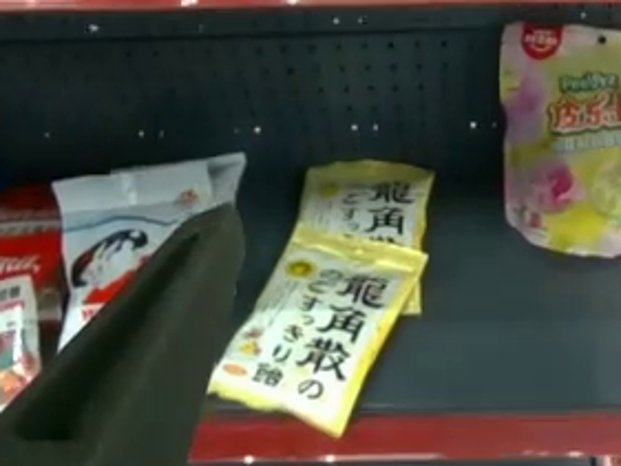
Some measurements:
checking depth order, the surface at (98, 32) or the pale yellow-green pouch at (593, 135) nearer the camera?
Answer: pale yellow-green pouch at (593, 135)
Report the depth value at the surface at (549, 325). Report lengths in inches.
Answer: 24.1
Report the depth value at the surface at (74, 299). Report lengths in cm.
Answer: 67.8
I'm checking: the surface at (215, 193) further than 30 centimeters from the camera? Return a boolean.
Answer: True
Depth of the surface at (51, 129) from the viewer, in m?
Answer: 0.806
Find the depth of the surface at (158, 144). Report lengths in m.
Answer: 0.799
